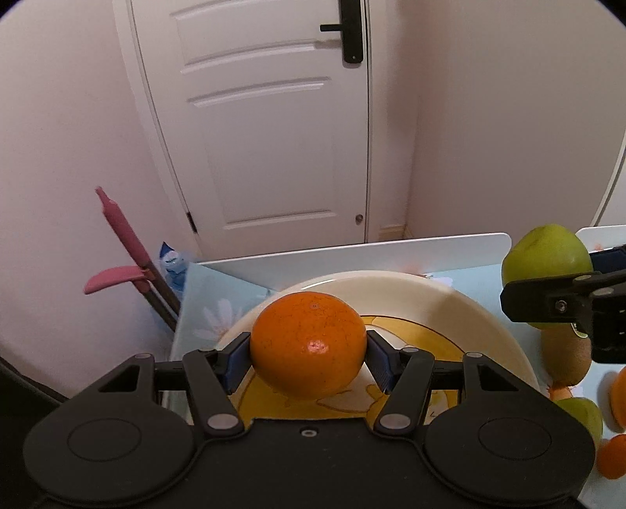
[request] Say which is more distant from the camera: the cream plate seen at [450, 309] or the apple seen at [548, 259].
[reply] cream plate
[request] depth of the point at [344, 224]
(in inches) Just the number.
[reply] 50.7
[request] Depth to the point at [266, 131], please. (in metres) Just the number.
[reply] 0.945
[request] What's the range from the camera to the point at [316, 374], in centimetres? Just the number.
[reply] 12.0
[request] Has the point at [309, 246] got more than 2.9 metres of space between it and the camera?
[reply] Nope.
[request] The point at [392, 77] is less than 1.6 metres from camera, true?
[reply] Yep.
